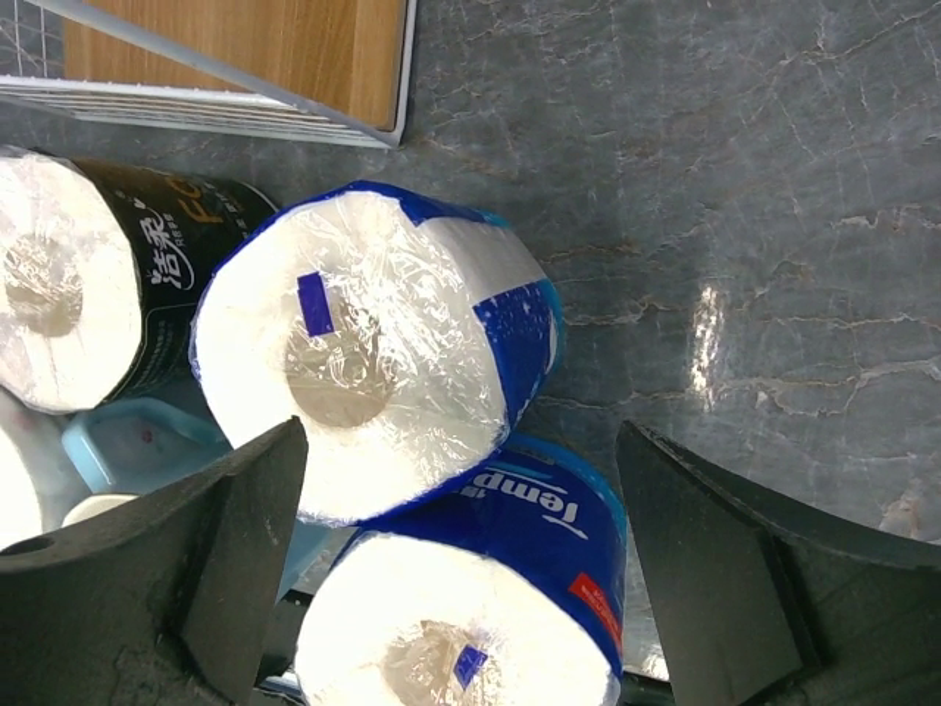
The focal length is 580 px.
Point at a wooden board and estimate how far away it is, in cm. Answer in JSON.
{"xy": [331, 52], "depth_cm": 25.9}
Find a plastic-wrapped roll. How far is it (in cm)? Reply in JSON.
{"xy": [112, 249], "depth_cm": 20.0}
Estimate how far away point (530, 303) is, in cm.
20.2
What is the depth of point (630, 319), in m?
0.257
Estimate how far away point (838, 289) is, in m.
0.232
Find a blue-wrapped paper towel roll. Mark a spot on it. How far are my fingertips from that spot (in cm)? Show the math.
Where the fingertips would meet: at (460, 434), depth ≈ 14.9 cm
Blue-wrapped paper towel roll: at (384, 315), depth ≈ 16.6 cm
Forward = object depth - fingertip depth = 16.6 - 14.9 = 1.7 cm
Right of the fingertips ≈ -2.2 cm
Down from the fingertips ≈ -3.2 cm
Distance = sqrt(forward^2 + right^2 + down^2) = sqrt(1.7^2 + (-2.2)^2 + (-3.2)^2) = 4.2 cm
